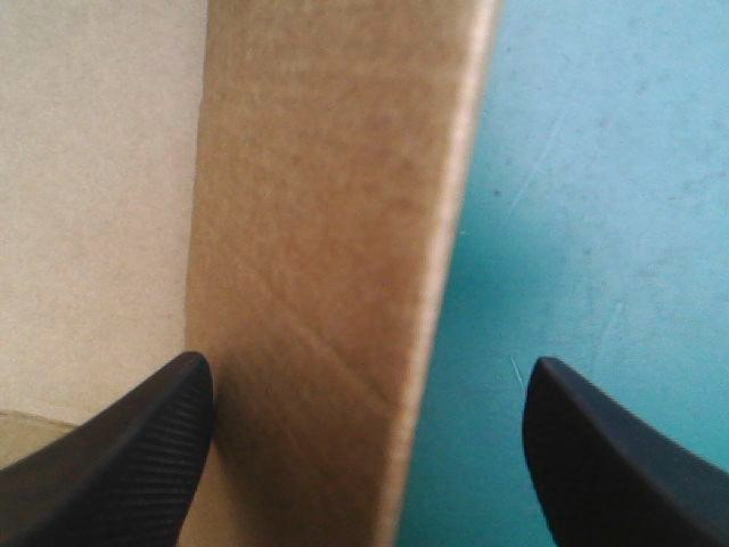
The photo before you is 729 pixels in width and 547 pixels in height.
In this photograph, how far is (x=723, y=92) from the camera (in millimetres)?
152

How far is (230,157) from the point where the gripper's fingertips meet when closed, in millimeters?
64

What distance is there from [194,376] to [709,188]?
0.143 meters

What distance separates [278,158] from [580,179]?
3.76 inches

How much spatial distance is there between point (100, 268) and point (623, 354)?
0.167m

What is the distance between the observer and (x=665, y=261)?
0.535ft

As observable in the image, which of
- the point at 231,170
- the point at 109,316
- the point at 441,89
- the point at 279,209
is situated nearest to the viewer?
the point at 441,89

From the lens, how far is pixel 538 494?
0.114 m

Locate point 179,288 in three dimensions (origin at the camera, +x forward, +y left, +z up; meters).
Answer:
(0.184, 0.060, -0.014)

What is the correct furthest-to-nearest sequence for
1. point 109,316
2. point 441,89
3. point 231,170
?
point 109,316 > point 231,170 > point 441,89

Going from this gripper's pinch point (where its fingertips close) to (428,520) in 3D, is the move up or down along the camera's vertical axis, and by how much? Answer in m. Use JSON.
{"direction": "down", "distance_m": 0.059}

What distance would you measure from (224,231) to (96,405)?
101 mm

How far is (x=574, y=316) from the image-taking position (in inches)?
6.68

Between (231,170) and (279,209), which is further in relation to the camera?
(231,170)

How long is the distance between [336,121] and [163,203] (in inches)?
4.35

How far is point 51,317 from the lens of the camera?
19.1cm

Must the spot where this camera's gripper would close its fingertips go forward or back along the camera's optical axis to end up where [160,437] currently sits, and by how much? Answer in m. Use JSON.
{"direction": "back", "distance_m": 0.029}

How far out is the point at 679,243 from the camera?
16.2 cm

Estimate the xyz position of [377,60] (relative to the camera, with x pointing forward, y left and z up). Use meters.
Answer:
(0.076, -0.002, 0.025)

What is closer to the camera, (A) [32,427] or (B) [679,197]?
(B) [679,197]

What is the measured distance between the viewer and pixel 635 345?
6.66 inches

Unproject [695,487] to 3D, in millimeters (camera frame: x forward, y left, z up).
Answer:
(73, -43, -31)

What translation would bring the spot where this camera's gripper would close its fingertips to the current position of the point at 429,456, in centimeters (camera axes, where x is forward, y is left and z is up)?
(6.3, -2.0, -3.6)

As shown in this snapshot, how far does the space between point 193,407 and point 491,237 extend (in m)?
0.099

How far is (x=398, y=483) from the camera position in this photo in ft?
0.241

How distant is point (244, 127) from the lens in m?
0.125
